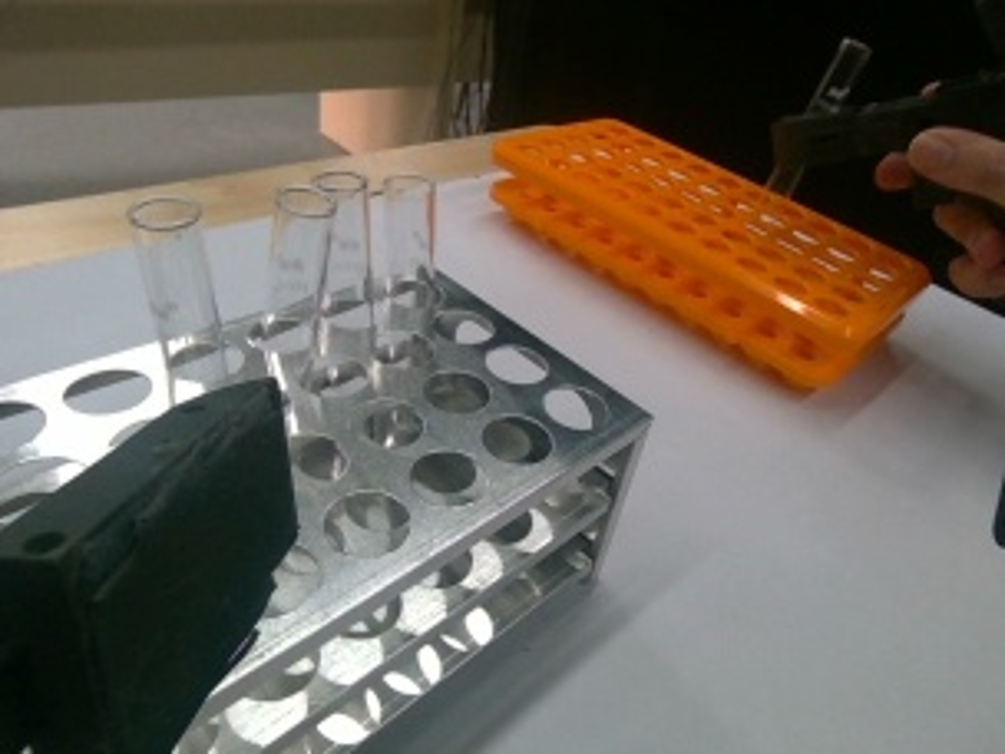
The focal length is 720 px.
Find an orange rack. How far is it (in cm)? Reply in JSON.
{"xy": [788, 286], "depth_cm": 35.8}
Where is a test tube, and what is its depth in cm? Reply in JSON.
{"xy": [166, 216], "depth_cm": 16.0}
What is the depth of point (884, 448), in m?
0.35
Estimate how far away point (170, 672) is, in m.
0.07
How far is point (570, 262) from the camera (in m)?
0.43
